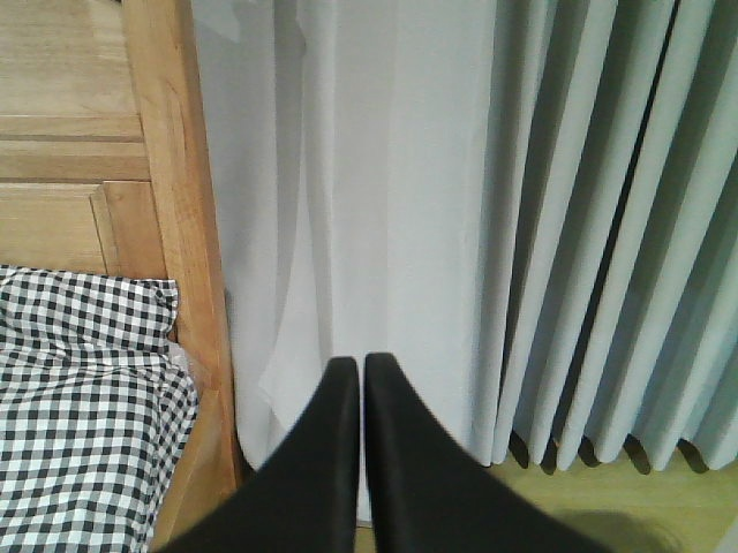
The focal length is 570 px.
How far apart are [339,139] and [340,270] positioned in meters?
0.196

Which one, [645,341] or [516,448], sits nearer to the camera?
[645,341]

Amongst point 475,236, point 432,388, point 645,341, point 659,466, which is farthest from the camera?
point 659,466

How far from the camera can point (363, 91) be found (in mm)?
791

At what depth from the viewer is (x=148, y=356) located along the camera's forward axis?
0.779 metres

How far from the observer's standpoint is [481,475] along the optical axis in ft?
0.248

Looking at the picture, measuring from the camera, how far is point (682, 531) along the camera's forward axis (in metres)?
1.158

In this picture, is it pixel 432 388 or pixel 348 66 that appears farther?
pixel 432 388

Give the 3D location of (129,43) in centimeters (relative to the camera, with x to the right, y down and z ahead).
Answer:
(-26.5, -24.3, 66.7)

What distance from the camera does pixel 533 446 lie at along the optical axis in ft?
4.108

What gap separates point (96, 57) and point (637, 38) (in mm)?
744

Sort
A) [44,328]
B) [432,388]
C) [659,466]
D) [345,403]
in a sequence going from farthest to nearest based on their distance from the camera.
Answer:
[659,466] → [432,388] → [44,328] → [345,403]

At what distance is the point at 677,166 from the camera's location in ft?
3.226

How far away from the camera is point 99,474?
602 mm

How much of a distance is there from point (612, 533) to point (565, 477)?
5.74 inches

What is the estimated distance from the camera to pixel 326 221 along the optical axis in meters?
0.820

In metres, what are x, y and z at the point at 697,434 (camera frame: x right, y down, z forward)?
(0.757, 0.409, 1.291)

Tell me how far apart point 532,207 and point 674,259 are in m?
0.276

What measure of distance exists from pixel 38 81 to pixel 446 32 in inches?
20.43

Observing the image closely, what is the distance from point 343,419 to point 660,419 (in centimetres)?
135.3

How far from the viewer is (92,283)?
79.7cm

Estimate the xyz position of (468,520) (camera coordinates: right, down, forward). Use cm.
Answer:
(1.2, 3.0, 6.4)

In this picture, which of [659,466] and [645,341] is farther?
[659,466]
